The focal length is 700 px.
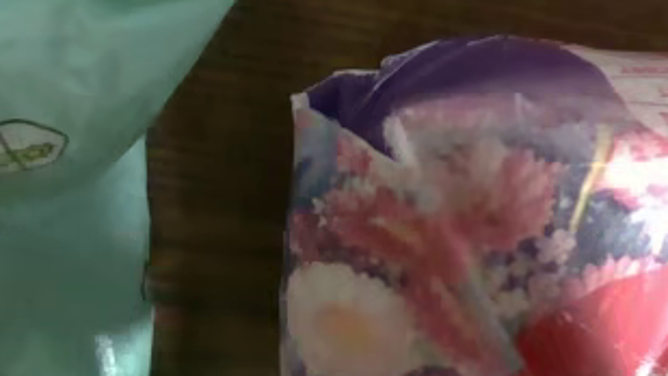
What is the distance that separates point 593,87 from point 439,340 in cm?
2.9

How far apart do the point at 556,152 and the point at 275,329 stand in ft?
0.240

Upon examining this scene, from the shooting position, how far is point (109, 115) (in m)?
0.080

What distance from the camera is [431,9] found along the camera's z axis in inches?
4.36

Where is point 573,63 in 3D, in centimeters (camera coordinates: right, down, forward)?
(2.4, -1.2, 6.9)

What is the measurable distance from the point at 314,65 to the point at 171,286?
4.4 centimetres

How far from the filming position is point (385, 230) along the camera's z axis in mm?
68

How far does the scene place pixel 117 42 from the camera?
3.03 inches

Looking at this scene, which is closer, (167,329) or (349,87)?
(349,87)

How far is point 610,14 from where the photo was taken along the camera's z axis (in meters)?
0.113

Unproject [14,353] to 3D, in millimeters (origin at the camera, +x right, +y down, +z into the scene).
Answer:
(-38, 20, 87)

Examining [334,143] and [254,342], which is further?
[254,342]

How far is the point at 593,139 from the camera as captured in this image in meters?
0.064

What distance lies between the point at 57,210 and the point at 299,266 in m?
0.034

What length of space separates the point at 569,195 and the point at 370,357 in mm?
26

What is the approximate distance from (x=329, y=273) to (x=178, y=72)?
30 mm

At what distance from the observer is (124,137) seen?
0.085m

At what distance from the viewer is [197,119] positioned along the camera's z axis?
113 mm

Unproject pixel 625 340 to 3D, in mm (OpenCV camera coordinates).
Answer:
(29, 15, 67)

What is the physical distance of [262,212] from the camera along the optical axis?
0.387ft

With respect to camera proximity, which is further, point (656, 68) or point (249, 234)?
point (249, 234)
